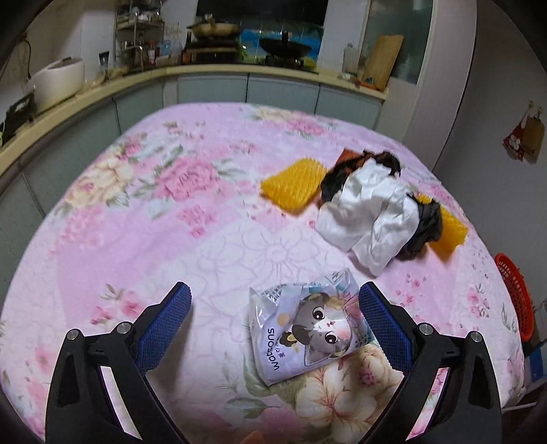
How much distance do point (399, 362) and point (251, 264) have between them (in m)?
0.120

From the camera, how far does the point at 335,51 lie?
3.581ft

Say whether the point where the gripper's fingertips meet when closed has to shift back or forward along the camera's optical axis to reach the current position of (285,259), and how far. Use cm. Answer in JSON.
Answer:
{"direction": "forward", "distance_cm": 3.3}

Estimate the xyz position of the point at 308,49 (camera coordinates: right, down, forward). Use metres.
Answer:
(0.207, -1.031, 0.891)

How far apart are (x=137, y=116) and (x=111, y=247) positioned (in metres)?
0.797

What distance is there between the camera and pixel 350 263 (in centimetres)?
17.0

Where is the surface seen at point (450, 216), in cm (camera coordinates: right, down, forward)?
(19.7, -1.1, 17.3)

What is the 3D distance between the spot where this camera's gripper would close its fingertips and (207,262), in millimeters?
54

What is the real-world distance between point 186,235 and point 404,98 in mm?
1122

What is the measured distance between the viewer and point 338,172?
0.674 feet

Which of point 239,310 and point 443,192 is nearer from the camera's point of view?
point 239,310

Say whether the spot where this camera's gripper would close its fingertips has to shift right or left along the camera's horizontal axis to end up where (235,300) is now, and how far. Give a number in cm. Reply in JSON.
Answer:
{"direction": "left", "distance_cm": 2.5}

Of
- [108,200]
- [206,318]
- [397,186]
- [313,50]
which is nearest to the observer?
[206,318]

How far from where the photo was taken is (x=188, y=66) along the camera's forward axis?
29.68 inches

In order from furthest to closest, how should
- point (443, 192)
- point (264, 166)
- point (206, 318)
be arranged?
point (443, 192) > point (264, 166) > point (206, 318)

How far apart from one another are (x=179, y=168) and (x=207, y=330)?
0.190 m

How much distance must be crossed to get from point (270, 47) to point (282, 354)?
51.48 inches

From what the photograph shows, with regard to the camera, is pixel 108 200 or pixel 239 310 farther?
pixel 108 200

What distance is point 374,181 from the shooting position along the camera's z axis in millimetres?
154

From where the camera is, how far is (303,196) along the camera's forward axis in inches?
7.83

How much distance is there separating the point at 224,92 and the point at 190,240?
994 millimetres

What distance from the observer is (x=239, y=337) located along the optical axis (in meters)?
0.114

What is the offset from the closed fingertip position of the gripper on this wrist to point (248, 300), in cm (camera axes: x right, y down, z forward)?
(-1.7, 1.5, 0.4)

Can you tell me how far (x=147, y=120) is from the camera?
330mm

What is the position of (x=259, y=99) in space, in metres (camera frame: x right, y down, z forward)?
(-0.069, -0.635, 0.915)

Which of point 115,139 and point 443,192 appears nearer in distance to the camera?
point 443,192

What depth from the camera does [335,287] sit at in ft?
0.383
